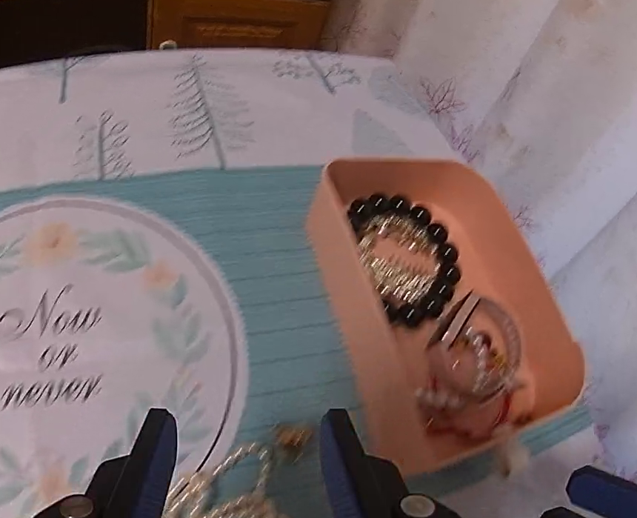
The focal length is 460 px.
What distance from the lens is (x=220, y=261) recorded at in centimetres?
25.7

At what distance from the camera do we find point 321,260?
0.884 ft

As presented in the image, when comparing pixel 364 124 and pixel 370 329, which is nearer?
pixel 370 329

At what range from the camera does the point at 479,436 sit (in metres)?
0.24

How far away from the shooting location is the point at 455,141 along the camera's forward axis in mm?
621

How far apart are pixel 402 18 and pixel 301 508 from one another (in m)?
0.67

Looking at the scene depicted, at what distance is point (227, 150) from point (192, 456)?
0.21 metres

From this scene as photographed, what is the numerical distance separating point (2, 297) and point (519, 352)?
29.7cm

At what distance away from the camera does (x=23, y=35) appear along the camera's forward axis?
0.64 m

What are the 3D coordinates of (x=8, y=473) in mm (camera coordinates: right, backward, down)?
(-141, -157, 99)

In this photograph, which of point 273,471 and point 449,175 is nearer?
point 273,471

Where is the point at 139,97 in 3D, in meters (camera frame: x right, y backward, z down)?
(-0.134, -0.319, -0.129)

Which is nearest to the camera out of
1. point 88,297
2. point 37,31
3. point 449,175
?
point 88,297

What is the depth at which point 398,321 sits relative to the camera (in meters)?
0.25

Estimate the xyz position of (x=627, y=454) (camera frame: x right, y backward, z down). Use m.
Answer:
(0.348, -0.378, 0.197)

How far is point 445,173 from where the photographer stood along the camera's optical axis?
0.30 metres

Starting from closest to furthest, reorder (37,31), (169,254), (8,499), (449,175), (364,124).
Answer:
(8,499)
(169,254)
(449,175)
(364,124)
(37,31)

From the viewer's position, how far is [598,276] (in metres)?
0.37

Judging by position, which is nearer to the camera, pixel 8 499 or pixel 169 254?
pixel 8 499

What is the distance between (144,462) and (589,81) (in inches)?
18.98

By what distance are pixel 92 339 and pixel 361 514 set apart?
183 millimetres

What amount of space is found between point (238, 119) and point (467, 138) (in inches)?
14.46

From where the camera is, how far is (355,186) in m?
0.28
